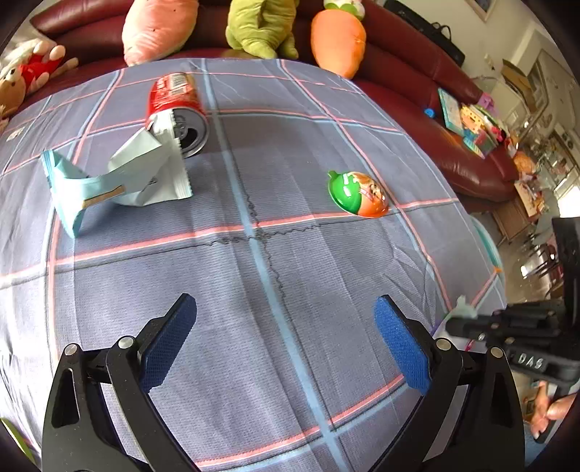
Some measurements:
Which sits further from the lens, the spot at pixel 289,261 or the spot at pixel 270,338?
spot at pixel 289,261
From this vantage point, how far off is the spot at pixel 256,282? I need it in cm. Just the number.
14.3
What distance is the spot at pixel 242,381 from the camera at? I need it in cm. Just the number.
10.8
